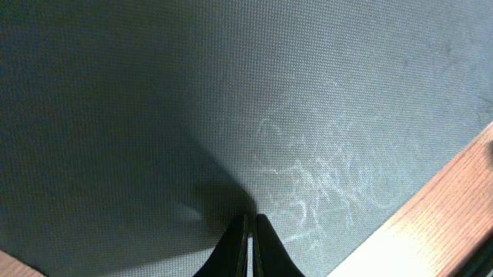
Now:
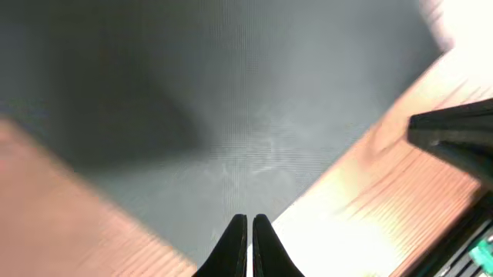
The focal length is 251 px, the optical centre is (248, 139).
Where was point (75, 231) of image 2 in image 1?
out of view
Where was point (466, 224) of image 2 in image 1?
out of view
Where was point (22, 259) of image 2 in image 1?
out of view
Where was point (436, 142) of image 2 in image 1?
moved
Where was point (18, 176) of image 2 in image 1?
out of view
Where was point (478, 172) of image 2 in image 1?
out of view
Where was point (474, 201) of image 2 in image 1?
out of view
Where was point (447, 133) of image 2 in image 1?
out of view
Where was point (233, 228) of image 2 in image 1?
on the gripper
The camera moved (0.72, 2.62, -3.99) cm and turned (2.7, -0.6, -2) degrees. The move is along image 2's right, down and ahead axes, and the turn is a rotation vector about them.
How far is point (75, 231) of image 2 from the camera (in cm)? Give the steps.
Match in image 1: out of view, so can't triangulate
Depth by eye ≈ 20.2 cm
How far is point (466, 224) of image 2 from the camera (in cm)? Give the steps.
Match in image 1: out of view, so can't triangulate
Depth by eye ≈ 30.4 cm
